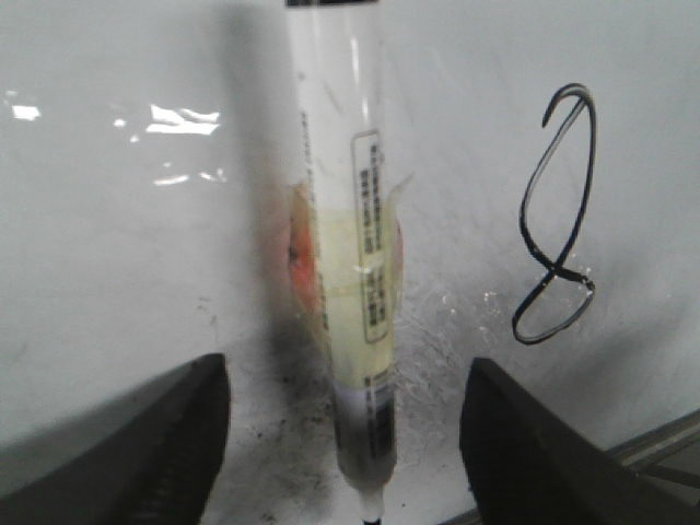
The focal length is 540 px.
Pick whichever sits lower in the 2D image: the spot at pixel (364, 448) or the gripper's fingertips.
The spot at pixel (364, 448).

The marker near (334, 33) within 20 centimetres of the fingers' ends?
Yes.

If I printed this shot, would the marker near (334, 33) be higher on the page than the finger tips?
Yes.

